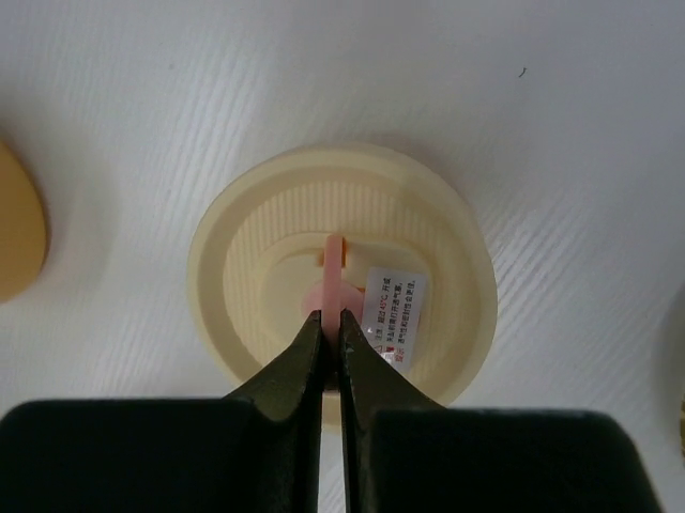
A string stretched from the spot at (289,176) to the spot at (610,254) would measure 13.3 centimetres.
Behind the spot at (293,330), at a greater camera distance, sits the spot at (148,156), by 4.5 centimetres.
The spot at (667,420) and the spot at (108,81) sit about 30.1 centimetres from each other.
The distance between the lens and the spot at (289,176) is 14.3 centimetres.
